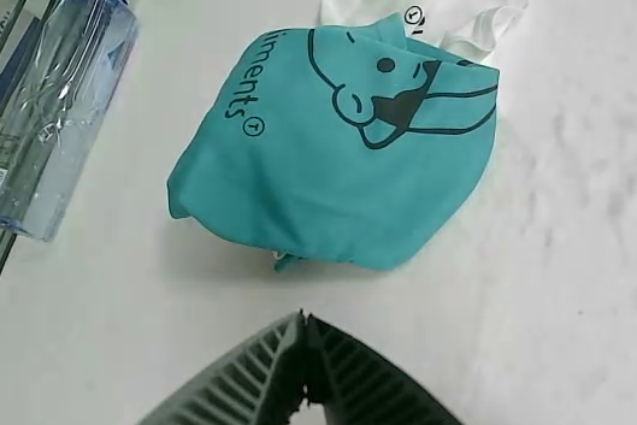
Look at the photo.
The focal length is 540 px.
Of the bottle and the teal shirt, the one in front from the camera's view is the teal shirt.
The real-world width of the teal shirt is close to 15.6 centimeters.
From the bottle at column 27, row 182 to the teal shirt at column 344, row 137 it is 27.5 centimeters.
